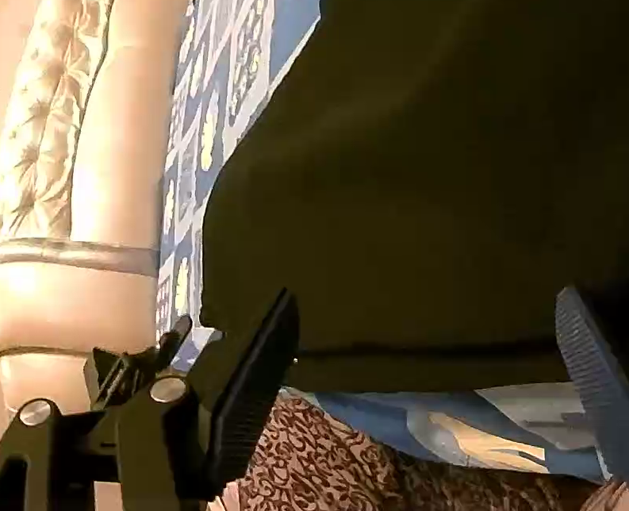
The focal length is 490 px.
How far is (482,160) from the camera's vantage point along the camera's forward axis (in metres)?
0.147

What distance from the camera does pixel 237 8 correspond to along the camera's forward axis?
2.313ft

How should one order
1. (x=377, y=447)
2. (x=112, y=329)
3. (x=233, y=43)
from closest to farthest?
(x=377, y=447) → (x=233, y=43) → (x=112, y=329)

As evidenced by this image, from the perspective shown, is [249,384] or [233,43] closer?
[249,384]

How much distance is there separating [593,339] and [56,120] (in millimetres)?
1503

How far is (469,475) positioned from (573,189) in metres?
0.401

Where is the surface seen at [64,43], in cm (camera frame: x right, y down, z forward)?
(-83.9, -61.2, 131.3)

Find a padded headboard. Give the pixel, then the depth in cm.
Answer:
(55,98), 128.4 cm

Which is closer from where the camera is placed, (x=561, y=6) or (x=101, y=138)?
(x=561, y=6)

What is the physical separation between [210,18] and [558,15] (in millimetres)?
1014

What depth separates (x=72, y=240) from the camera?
1204 mm

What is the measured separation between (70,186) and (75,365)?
47.3 centimetres

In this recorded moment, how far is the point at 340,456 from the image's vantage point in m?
0.412

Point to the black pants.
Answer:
(586,68)

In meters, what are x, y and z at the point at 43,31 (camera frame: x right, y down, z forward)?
(-0.947, -0.663, 1.319)

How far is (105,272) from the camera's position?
1205 mm

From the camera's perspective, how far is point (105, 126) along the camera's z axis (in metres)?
1.279

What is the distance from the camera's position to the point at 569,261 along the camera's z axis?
122 millimetres

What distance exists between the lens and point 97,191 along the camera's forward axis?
124.3 cm
